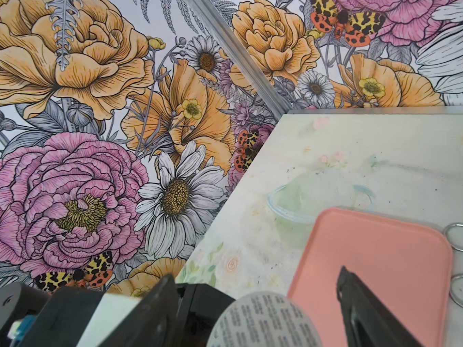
If the end effector wanted to touch the grey printed disc at (263,320), how should it shift along each of its own axes?
Answer:
2 mm right, 17 mm down and 5 mm back
